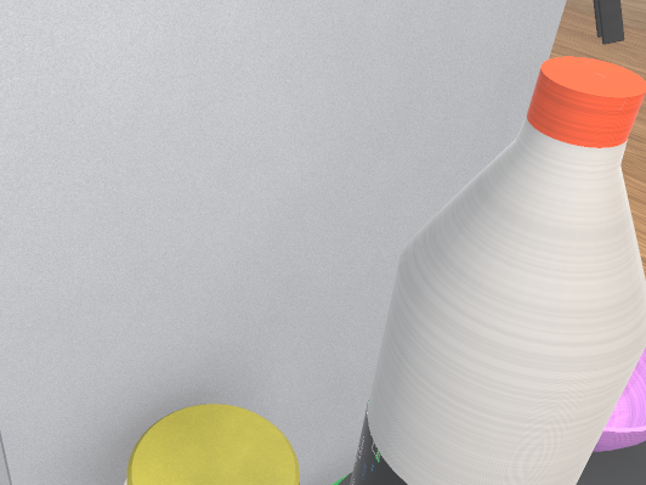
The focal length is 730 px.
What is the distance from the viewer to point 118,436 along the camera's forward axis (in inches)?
11.99

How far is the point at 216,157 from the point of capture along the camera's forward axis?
26.0cm

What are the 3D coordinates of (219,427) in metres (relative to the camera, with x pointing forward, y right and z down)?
(0.306, -0.044, 0.078)

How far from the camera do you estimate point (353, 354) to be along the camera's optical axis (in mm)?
398

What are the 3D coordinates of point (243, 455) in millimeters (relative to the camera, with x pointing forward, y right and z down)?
(296, -33, 87)

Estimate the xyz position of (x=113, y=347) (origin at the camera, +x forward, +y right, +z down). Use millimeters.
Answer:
(275, -81, 40)

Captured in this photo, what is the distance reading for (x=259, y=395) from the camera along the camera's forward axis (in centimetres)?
35.8

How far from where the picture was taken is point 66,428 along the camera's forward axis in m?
0.281

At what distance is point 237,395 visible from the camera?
34.6 centimetres

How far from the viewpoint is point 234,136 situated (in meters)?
0.261

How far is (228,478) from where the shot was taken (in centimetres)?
28.6

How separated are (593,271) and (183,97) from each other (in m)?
0.140

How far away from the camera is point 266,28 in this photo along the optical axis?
0.245 m
